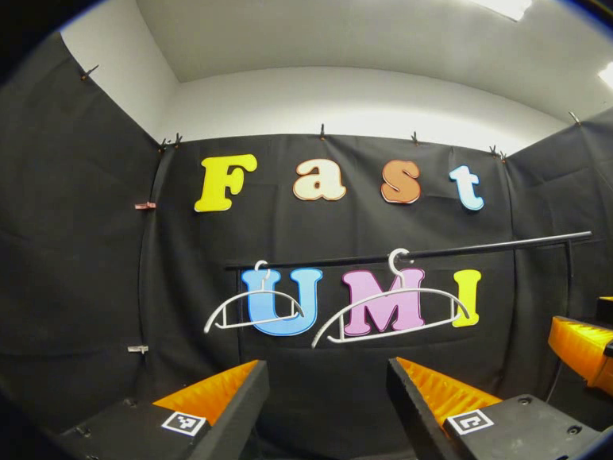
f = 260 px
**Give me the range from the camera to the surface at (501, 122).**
Around 1.516 metres.

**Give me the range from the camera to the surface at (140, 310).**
Around 0.893 metres.

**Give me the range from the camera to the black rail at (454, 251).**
Around 0.439 metres.

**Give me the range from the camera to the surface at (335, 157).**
Around 1.195 metres.

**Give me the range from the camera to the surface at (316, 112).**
Around 1.628 metres.

